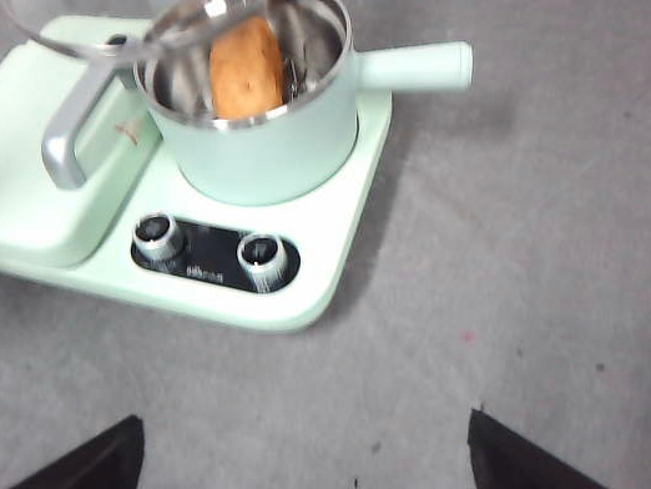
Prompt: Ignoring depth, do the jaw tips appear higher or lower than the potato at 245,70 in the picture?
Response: Lower

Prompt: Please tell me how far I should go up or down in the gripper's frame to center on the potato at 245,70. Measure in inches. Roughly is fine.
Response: Up by 3 in

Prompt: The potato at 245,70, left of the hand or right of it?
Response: Left

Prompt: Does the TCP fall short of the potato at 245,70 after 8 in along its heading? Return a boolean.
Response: True

